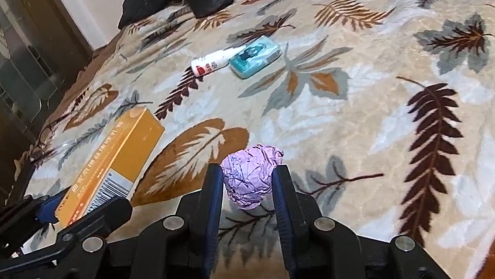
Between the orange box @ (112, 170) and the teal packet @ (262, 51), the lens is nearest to the orange box.
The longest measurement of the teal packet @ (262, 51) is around 78 millimeters.
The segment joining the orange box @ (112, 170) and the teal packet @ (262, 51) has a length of 304 millimeters.
